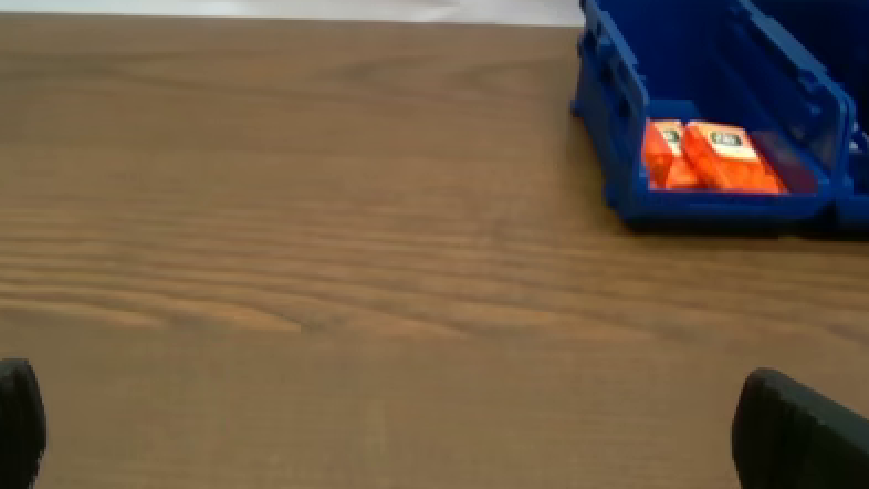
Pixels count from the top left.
The axial distance from the jaws to the orange box located at (730, 167) is 27.2 centimetres.
The lateral offset of the orange box located at (730, 167) from the gripper fingertips is 17.0 centimetres right.
